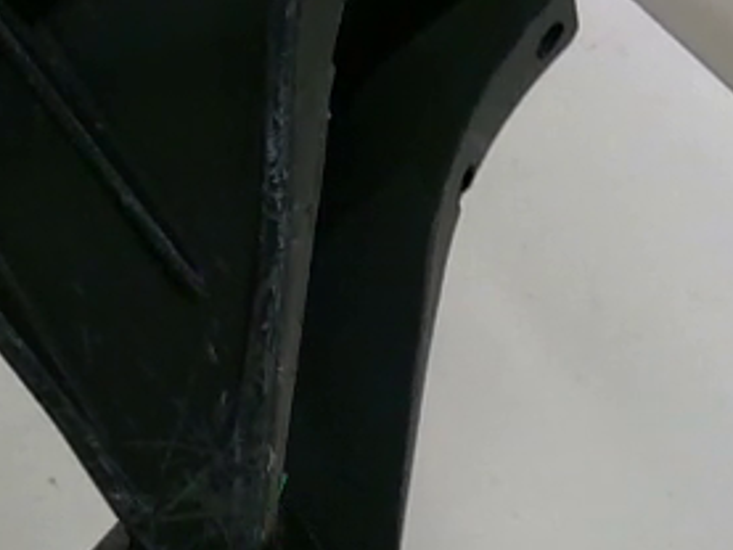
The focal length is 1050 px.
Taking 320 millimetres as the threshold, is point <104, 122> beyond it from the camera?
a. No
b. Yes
a. No
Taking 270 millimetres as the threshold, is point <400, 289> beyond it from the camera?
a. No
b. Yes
a. No
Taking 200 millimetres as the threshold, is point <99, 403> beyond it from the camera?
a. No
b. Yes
a. No
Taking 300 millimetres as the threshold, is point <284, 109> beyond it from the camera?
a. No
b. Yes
a. No
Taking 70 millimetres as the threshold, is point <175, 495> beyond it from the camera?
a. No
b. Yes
b. Yes
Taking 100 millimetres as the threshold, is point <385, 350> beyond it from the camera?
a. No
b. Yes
b. Yes
